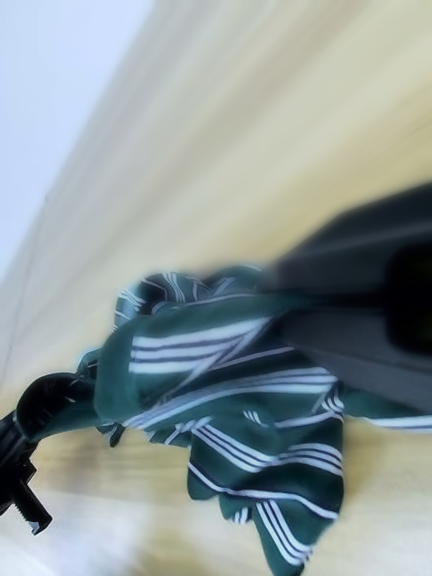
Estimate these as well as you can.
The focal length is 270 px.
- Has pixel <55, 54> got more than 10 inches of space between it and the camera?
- yes
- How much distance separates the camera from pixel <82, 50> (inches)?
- approx. 20.5 inches
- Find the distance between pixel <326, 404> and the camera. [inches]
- approx. 4.4 inches
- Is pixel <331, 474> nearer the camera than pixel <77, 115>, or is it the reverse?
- pixel <331, 474>
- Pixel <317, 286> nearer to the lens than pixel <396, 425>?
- yes
